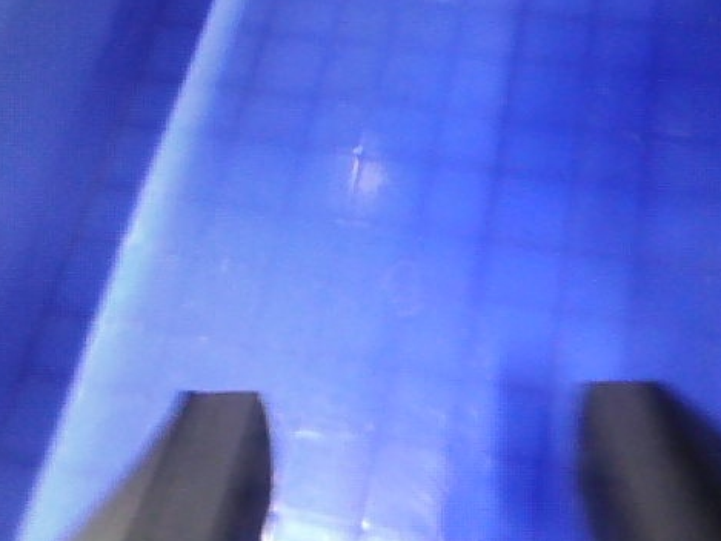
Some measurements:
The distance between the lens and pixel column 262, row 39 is 39.5cm.
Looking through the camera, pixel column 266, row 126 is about 37.4cm away.
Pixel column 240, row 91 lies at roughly 38.4cm from the camera.
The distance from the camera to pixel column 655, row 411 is 9.9cm.
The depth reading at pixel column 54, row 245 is 33.5cm.
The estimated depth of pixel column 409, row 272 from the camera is 33.6cm.
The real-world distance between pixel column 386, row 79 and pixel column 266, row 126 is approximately 6.4cm.
